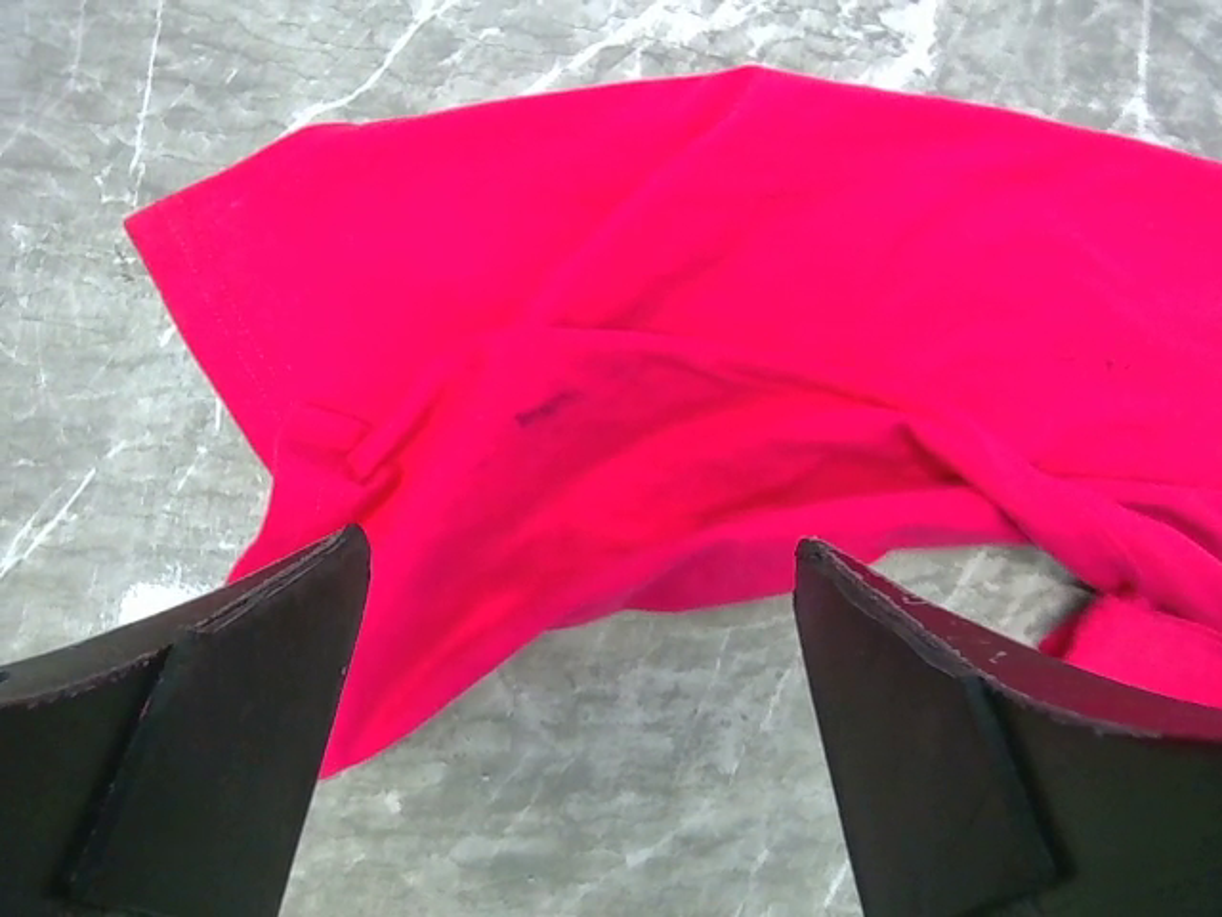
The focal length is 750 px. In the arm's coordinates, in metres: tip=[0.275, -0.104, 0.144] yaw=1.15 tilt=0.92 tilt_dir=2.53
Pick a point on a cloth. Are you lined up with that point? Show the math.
Cloth: at (608, 342)
Going straight down, the gripper lands at: (510, 518)
Error right in the image ~ 0.034 m
Error up in the image ~ 0.064 m
Image right, in the arm's axes = (cos(yaw), sin(yaw)) = (cos(1.15), sin(1.15)) = (0.408, 0.913)
Image up, in the arm's axes = (-sin(yaw), cos(yaw)) = (-0.913, 0.408)
Move = error right * image right + error up * image up = 0.034 * (0.408, 0.913) + 0.064 * (-0.913, 0.408) = (-0.045, 0.057) m
Goal = tip + move = (0.275, -0.104) + (-0.045, 0.057) = (0.230, -0.047) m
Distance to move = sqrt((-0.045)**2 + 0.057**2) = 0.073 m
Lined up (within 0.02 m)? 0.073 >= 0.02, so no
